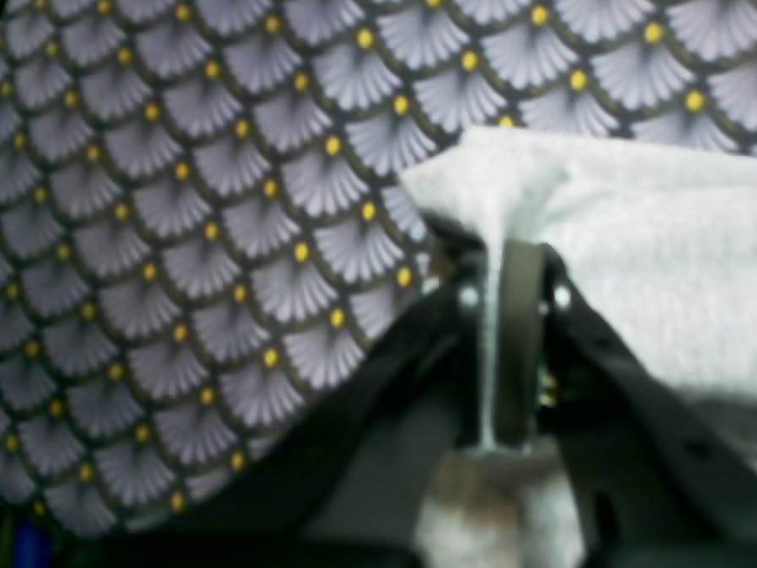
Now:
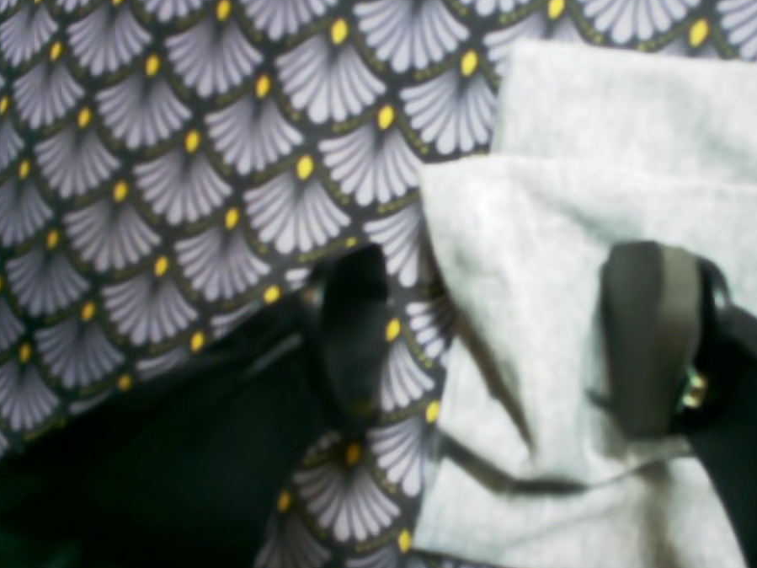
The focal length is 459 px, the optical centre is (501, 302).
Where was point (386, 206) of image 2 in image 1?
[368, 283]
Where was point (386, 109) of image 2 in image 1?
[369, 204]
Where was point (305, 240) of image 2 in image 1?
[300, 312]
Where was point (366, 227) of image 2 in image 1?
[351, 301]
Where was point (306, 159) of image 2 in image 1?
[302, 246]
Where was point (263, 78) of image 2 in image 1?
[270, 181]
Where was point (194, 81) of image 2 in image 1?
[213, 182]
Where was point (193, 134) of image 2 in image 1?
[211, 225]
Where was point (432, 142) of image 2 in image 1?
[406, 231]
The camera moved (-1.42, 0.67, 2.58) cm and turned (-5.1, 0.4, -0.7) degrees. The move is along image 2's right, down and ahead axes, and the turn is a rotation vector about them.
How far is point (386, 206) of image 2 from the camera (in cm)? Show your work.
In image 1: (368, 283)
Lens distortion: small
Without the rotation = (368, 283) rotated by (5.1, -0.4, 0.7) degrees = (364, 240)
Parallax in y = 240 - 206 = 34 px
Pixels from centre = 240 - 302 = -62 px
Depth = (focal length * move down - pixels from centre * move ahead) / parallax = (459 * 0.67 - (-62) * 2.58) / 34 = (307.53 - (-159.96)) / 34 = 467.49 / 34 = 13.7 cm
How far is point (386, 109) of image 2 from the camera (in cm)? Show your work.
In image 1: (369, 204)
Lens distortion: small
Without the rotation = (369, 204) rotated by (5.1, -0.4, 0.7) degrees = (364, 158)
Parallax in y = 158 - 109 = 49 px
Pixels from centre = 158 - 302 = -144 px
Depth = (focal length * move down - pixels from centre * move ahead) / parallax = (459 * 0.67 - (-144) * 2.58) / 49 = (307.53 - (-371.52)) / 49 = 679.05 / 49 = 13.9 cm
